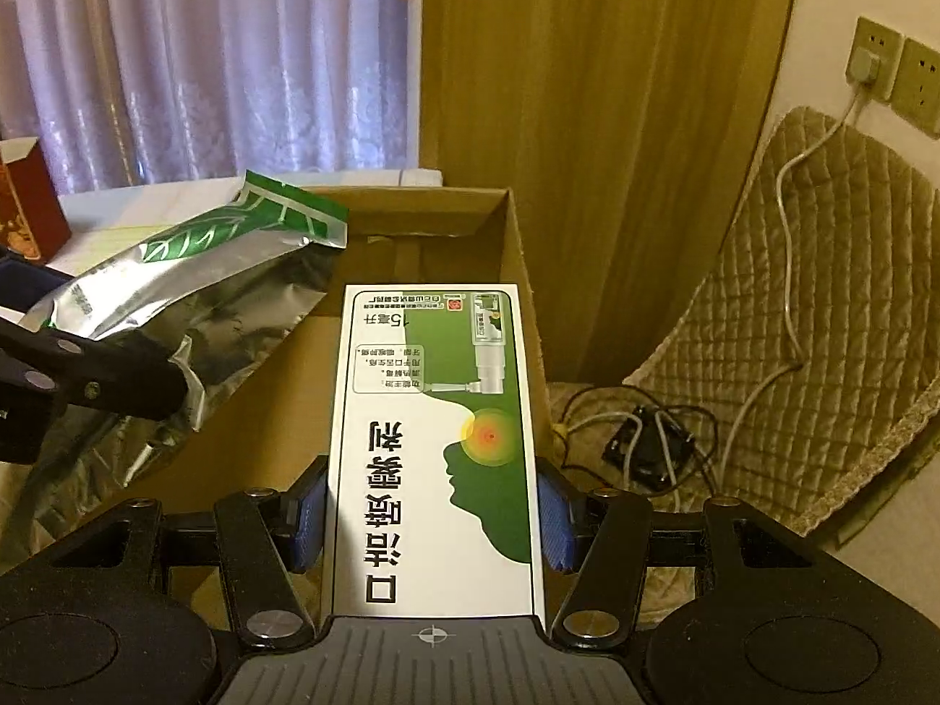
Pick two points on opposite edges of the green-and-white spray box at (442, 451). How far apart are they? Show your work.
Real size ≈ 4.8 cm
Opposite edges: (330, 451), (532, 451)
Apparent size = 532 − 330 = 202 px
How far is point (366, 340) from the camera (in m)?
0.144
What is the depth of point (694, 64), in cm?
59.0
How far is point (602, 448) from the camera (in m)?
0.756
